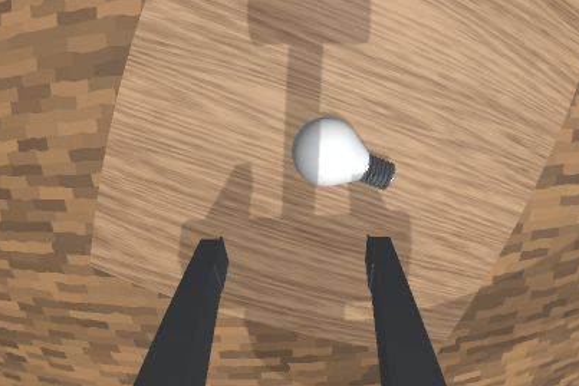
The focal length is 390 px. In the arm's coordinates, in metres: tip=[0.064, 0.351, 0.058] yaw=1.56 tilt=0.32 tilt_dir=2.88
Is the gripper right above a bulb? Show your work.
Bulb: pixel (336, 155)
Spot straight below the gripper: (290, 167)
Offset right in the picture ≈ 0.023 m
Offset up in the picture ≈ 0.017 m
Picture right, in the arm's axes = (cos(yaw), sin(yaw)) = (cos(1.56), sin(1.56)) = (0.011, 1.000)
Picture up, in the arm's axes = (-sin(yaw), cos(yaw)) = (-1.000, 0.011)
Move = offset right · picture right + offset up · picture up = 0.023 · (0.011, 1.000) + 0.017 · (-1.000, 0.011) = (-0.017, 0.023) m
Target = tip + move = (0.064, 0.351) + (-0.017, 0.023) = (0.047, 0.374) m
Distance to move = √((-0.017)² + 0.023²) = 0.029 m
Lined up (within 0.02 m)? 0.029 ≥ 0.02, so no
